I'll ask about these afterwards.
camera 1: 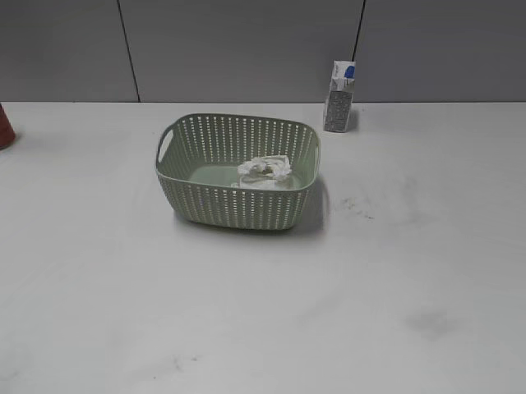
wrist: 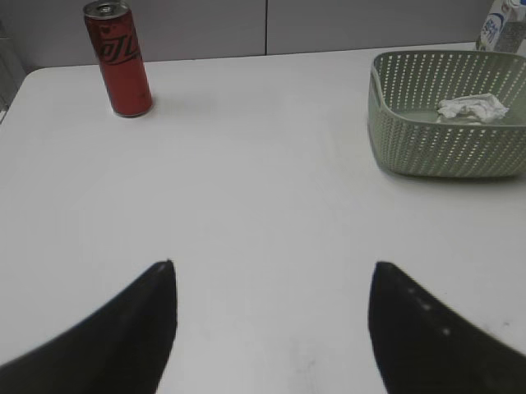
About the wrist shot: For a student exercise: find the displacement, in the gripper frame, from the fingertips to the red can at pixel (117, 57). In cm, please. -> 17.8 left, 3.9 up and 40.2 forward
